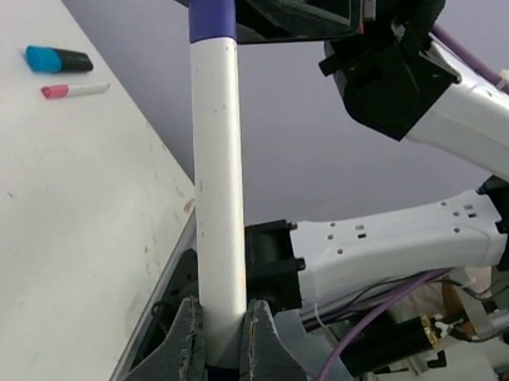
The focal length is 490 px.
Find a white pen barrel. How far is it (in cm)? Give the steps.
Position in the image: (221, 176)
Edges: (193, 146), (240, 144)
Size in the image = √((240 - 193)² + (146 - 144)²) = 47 px
True size ≈ 1.3 cm
Distance = focal length × true size / size in the image = 490 × 1.3 / 47 = 13.6 cm
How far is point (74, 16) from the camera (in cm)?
66.4
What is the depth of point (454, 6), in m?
0.603
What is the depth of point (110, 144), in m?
0.569
